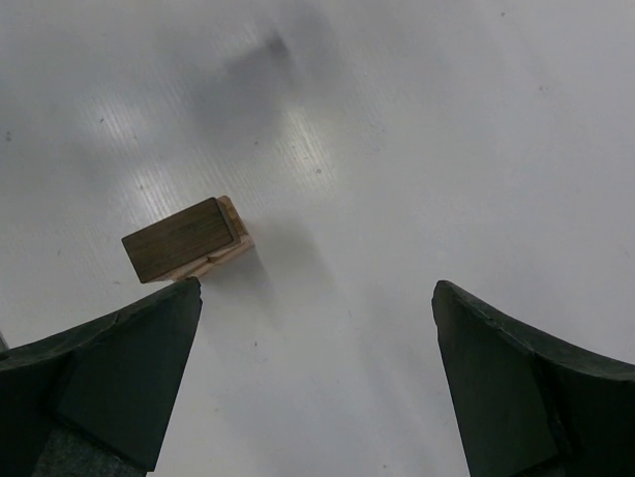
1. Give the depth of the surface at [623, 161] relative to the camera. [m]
0.383 m
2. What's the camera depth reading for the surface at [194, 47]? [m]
0.378 m
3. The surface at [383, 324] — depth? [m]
0.373 m
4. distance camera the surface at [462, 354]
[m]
0.113 m
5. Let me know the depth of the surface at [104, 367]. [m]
0.090 m
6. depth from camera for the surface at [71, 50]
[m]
0.375 m
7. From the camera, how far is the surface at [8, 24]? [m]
0.375 m
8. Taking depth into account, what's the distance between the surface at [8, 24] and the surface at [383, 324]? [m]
0.438 m
